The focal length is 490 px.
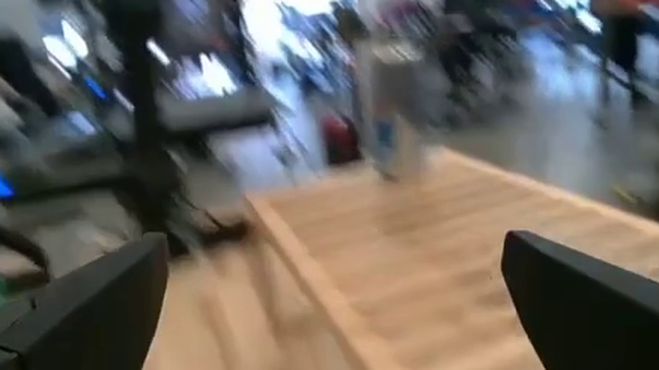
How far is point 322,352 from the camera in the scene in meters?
0.535

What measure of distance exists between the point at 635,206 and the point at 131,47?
2789 mm

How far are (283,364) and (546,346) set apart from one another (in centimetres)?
46.6

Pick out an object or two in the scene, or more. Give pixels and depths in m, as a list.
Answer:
- slim can (387, 110): 0.498 m

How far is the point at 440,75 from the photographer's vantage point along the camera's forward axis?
446.1cm

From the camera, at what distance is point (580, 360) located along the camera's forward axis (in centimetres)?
8.7

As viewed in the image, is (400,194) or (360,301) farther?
(400,194)

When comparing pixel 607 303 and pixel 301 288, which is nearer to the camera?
pixel 607 303

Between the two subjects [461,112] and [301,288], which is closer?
[301,288]

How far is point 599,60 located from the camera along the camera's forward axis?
3.702 m

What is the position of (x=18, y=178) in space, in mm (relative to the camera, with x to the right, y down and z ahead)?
(-769, -16, 1160)

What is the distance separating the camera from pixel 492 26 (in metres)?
4.250

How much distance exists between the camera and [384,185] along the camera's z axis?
0.516m

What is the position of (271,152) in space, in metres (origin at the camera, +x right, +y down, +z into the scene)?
(-0.439, -0.243, 3.654)

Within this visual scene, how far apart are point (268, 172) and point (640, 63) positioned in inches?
103.39

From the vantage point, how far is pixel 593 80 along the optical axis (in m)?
3.871

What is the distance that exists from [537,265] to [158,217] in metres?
0.731

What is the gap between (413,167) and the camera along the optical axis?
52.1cm
